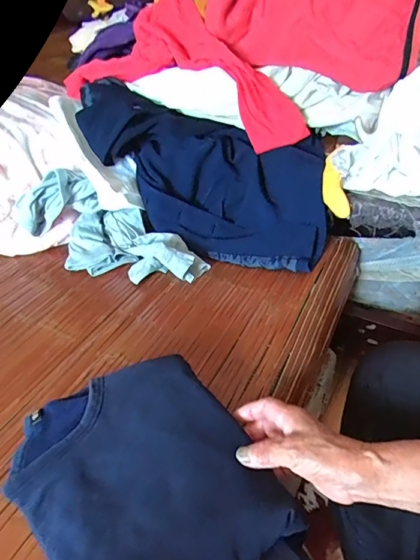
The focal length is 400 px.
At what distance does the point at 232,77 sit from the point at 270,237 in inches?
11.69

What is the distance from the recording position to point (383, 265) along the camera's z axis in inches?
29.49

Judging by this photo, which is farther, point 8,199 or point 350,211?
point 8,199

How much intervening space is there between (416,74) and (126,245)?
568 mm

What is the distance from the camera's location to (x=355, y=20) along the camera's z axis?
69.0cm

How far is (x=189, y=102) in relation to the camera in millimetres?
767

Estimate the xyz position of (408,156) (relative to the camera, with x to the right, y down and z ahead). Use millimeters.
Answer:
(324, -201, 661)

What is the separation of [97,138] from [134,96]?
12.6cm

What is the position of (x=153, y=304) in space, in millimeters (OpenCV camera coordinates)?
(-92, 40, 663)

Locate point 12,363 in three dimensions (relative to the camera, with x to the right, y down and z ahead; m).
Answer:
(-0.282, 0.120, 0.580)

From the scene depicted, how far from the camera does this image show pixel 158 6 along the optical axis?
0.811 metres

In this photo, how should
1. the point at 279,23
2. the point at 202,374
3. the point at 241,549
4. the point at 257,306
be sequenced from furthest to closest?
the point at 279,23, the point at 257,306, the point at 202,374, the point at 241,549

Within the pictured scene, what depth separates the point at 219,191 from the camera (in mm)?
780

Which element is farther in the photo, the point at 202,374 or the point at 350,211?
the point at 350,211

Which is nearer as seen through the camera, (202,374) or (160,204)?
(202,374)

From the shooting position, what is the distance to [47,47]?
6.250 ft

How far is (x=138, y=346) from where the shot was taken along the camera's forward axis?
23.43 inches

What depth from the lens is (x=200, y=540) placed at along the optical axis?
358 mm

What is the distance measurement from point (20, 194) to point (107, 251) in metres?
0.207

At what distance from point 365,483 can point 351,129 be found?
23.45 inches

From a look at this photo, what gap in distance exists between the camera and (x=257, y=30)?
748 mm

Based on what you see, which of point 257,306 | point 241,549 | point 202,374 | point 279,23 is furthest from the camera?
point 279,23

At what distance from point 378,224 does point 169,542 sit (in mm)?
574
